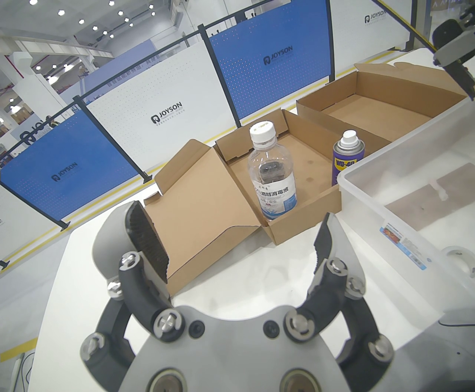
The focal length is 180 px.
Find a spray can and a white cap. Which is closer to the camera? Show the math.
Spray can: at (349, 150), depth ≈ 25.9 cm
White cap: at (262, 132), depth ≈ 21.0 cm
Depths: 21.0 < 25.9
Answer: white cap
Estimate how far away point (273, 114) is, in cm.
48.1
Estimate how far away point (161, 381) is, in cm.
4.7
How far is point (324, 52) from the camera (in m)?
2.156
